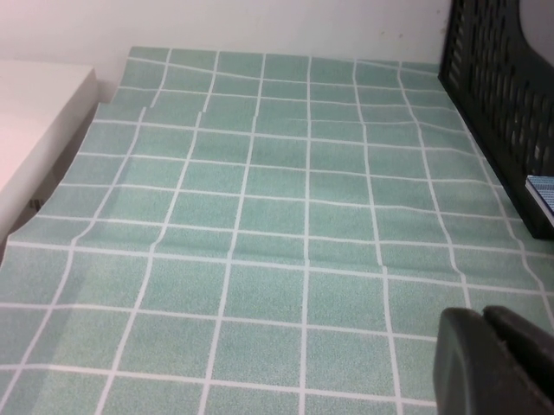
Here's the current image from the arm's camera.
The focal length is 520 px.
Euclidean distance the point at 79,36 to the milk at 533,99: Not in this picture
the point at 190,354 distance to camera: 11.0 inches
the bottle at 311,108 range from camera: Bottle not found
